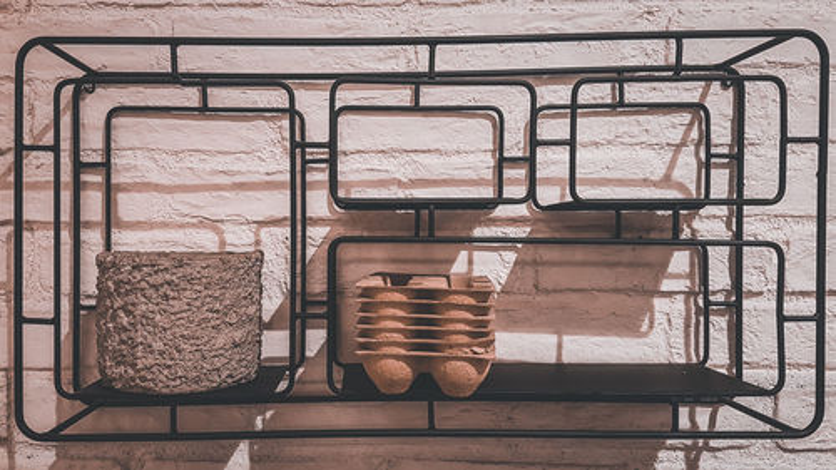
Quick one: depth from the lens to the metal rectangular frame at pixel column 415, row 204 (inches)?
21 in.
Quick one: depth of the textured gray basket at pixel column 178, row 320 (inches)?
19 in.
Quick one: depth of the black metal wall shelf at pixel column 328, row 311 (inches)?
21 in.
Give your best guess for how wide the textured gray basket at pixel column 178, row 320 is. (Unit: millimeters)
116 mm.
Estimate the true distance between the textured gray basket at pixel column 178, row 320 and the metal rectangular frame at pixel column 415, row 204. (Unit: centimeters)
19 cm.
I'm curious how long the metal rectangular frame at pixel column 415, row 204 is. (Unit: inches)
25 in.
